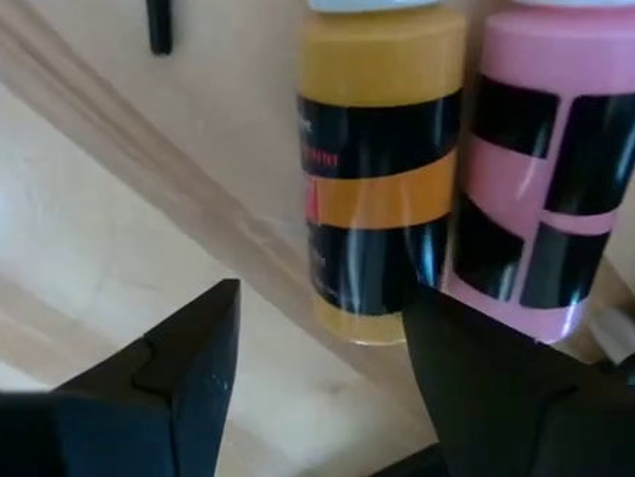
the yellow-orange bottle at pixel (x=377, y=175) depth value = 9.2 cm
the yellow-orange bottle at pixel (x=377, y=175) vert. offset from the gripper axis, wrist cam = 3.1 cm up
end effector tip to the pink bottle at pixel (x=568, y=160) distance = 5.7 cm
